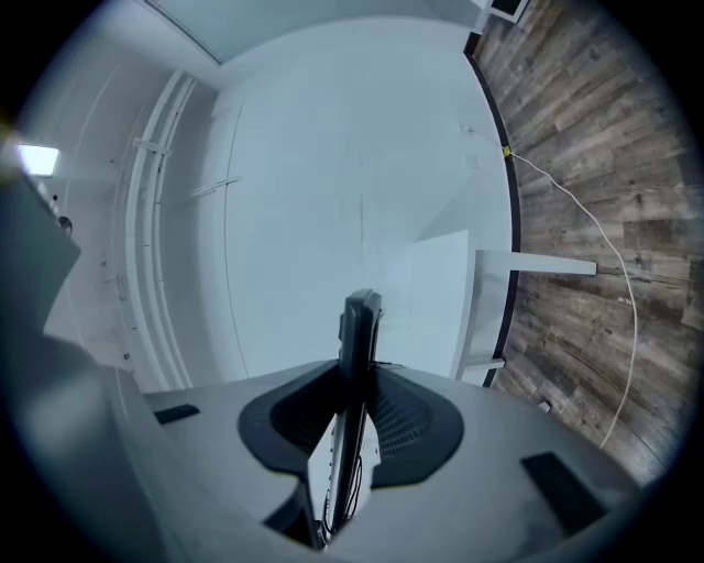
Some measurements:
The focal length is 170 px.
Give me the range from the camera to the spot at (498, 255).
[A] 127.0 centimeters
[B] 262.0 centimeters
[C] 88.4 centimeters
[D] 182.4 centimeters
C

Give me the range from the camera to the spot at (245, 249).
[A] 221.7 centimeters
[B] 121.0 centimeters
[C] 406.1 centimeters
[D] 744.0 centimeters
B

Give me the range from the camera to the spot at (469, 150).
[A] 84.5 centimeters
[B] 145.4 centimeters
A

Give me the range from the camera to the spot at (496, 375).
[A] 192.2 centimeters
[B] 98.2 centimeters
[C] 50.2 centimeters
B

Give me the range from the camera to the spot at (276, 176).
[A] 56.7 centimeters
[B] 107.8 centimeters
B

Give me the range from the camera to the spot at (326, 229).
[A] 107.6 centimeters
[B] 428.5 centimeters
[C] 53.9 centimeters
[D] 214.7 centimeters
A

